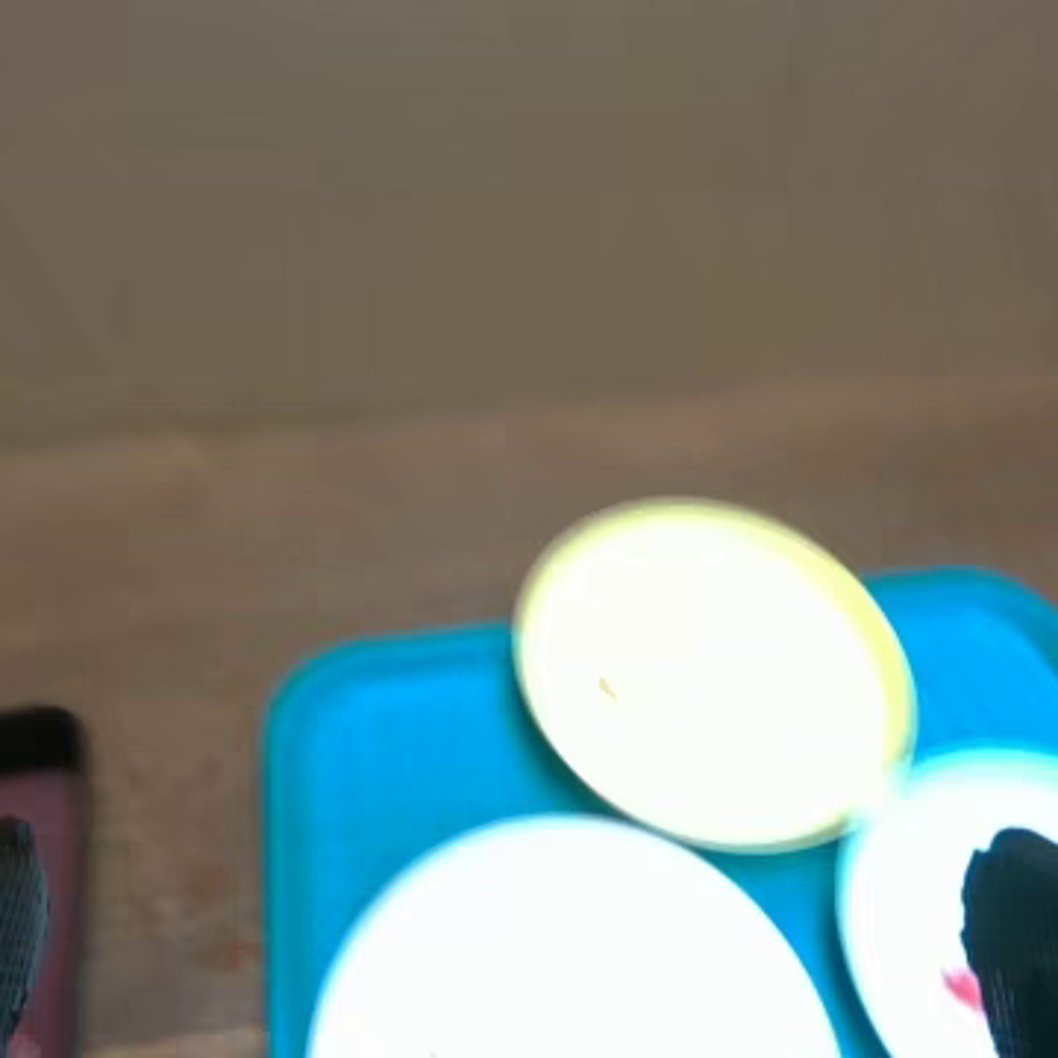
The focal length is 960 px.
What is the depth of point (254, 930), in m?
0.385
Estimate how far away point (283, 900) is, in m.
0.388
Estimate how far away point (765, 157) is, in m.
0.574
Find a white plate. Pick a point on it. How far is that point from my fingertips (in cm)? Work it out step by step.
Where the fingertips would meet: pixel (499, 869), depth ≈ 9.5 cm
White plate: pixel (577, 941), depth ≈ 38.1 cm
Ahead = object depth - fingertip depth = 38.1 - 9.5 = 28.6 cm
Right of the fingertips ≈ 2.8 cm
Down from the fingertips ≈ 13.0 cm
Straight-line distance = sqrt(ahead^2 + right^2 + down^2) = sqrt(28.6^2 + 2.8^2 + 13.0^2) = 31.5 cm
